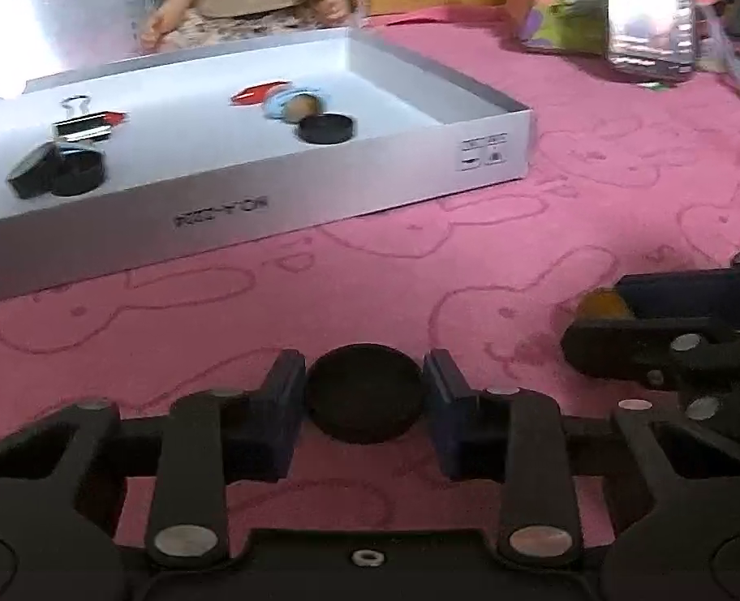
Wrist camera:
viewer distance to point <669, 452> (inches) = 3
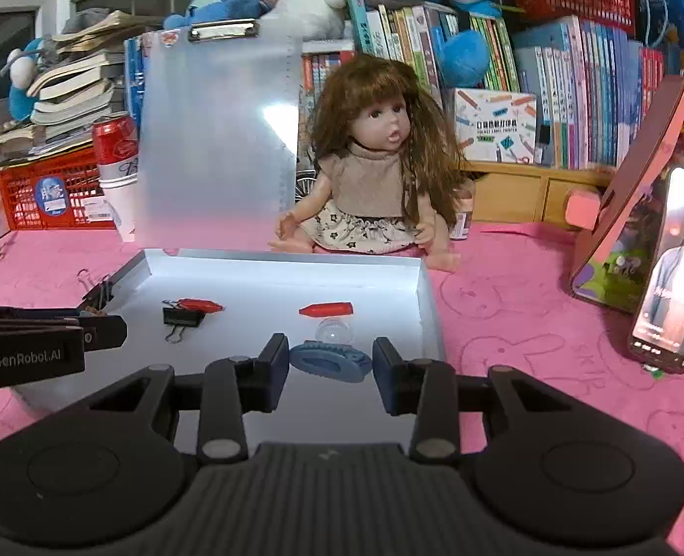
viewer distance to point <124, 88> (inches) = 17
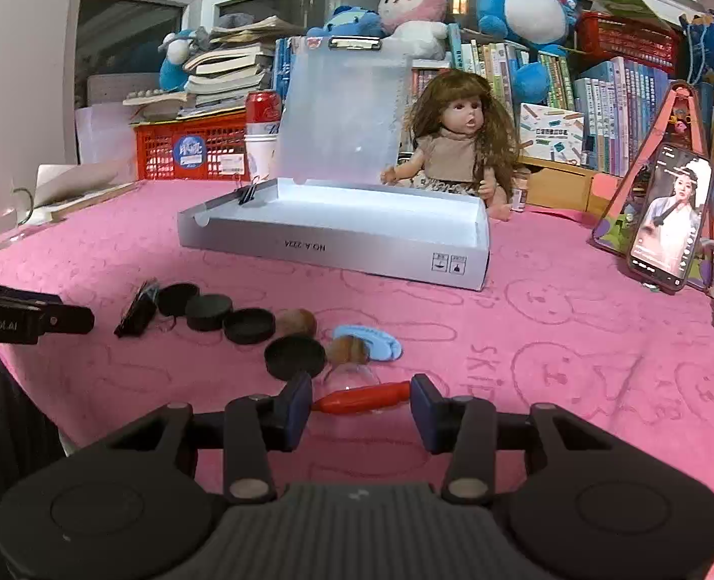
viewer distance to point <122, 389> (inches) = 7
